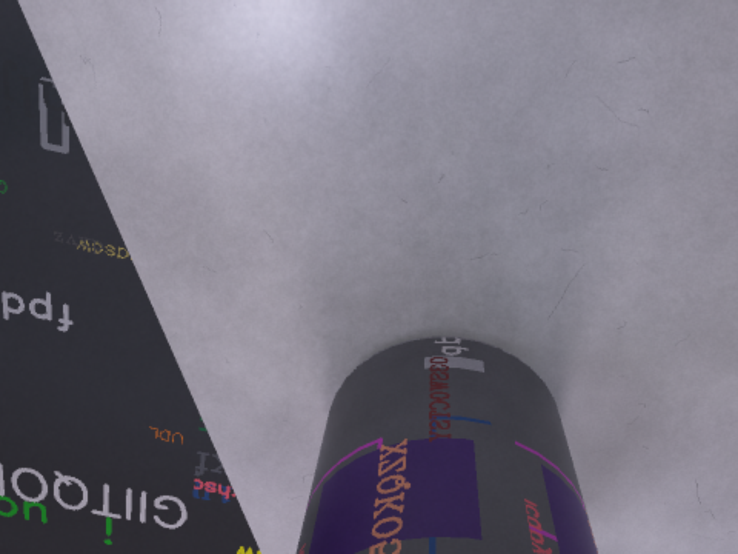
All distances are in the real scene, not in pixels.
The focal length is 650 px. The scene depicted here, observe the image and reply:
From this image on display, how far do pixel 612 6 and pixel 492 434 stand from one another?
10.5cm

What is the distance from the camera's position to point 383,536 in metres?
0.13

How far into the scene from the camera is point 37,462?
9.14 inches

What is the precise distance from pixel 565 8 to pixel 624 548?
0.595 feet

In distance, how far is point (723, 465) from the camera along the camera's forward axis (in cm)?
20.6

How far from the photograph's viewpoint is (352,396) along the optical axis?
0.597 ft

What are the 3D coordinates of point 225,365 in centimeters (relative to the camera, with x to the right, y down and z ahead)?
(-4.5, 2.8, 20.6)

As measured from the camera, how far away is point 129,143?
177 millimetres

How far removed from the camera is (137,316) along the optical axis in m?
0.20

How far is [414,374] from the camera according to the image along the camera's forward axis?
0.17 meters

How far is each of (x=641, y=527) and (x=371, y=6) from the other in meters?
0.19

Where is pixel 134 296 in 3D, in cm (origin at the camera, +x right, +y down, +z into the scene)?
(-7.1, 0.6, 19.9)

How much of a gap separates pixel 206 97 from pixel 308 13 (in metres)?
0.03

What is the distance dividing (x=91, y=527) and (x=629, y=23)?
24.3cm

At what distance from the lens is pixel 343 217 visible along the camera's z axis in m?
0.18

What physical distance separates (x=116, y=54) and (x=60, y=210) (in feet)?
0.16

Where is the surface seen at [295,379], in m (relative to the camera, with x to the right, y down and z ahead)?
(-0.023, 0.032, 0.206)

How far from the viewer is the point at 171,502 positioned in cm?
23.5
